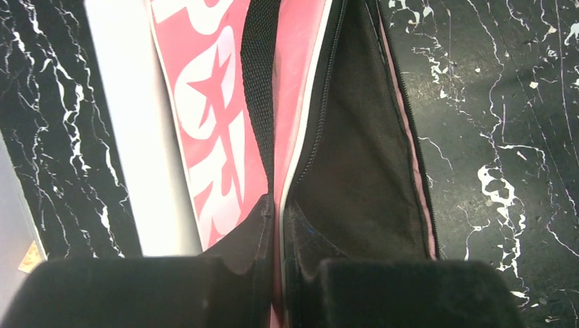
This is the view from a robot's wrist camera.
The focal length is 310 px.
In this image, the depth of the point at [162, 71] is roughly 0.325 metres.
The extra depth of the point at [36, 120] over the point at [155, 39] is 0.079 metres.
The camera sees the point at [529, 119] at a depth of 0.286 metres.
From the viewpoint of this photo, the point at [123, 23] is 0.311 metres away.
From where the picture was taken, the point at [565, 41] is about 0.278 metres away.
